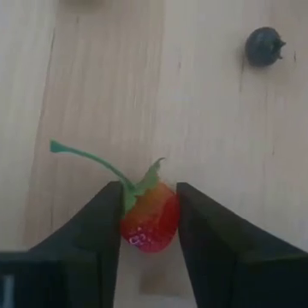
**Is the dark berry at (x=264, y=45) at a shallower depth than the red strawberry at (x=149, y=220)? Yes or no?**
no

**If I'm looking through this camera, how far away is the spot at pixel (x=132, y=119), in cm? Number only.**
10.8

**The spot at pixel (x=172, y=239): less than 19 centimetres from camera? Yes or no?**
yes

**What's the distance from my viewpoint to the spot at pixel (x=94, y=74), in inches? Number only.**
4.2

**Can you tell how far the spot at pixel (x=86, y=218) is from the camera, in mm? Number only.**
71

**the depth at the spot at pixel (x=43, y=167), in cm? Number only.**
9.9

